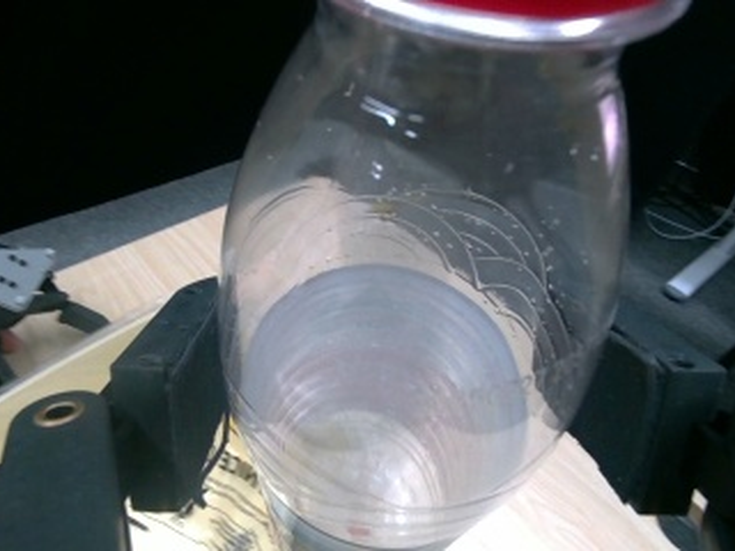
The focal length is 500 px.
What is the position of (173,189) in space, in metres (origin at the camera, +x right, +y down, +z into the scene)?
(-0.559, -0.248, 1.408)

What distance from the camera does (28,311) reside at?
0.39 meters

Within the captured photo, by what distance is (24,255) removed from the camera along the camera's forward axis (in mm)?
341

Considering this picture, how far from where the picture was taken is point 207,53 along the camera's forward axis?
4.195 feet

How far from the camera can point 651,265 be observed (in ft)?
5.37

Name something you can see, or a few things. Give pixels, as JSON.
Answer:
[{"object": "tub", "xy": [74, 379]}]

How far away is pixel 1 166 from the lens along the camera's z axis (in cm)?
107.8

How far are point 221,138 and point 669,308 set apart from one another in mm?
1419

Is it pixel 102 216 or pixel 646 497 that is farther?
pixel 102 216

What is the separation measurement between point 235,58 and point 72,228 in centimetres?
62.4

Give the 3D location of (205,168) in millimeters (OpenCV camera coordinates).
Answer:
(-491, -323, 1488)

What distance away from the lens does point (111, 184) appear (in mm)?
1294

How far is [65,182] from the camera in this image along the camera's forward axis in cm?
120.3

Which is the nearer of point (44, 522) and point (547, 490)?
point (44, 522)

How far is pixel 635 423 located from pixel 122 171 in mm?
1437

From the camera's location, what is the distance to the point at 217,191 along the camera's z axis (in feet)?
4.70

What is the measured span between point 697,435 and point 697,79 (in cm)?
170.7

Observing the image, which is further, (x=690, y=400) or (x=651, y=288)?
(x=651, y=288)
